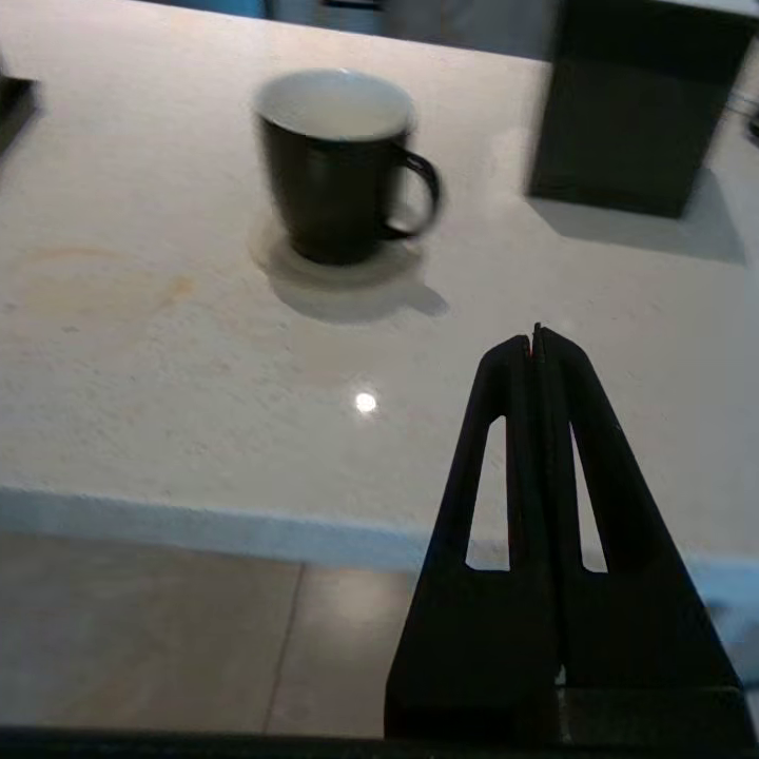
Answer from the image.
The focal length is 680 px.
Operator: Planning a pinch grasp: is the cup narrower than the 10 centimeters finger gap? (yes/no)
Robot: Yes
Operator: What's the distance to the cup from the camera position? Tell me briefly.
Robot: The cup sits about 35.7 centimeters away.
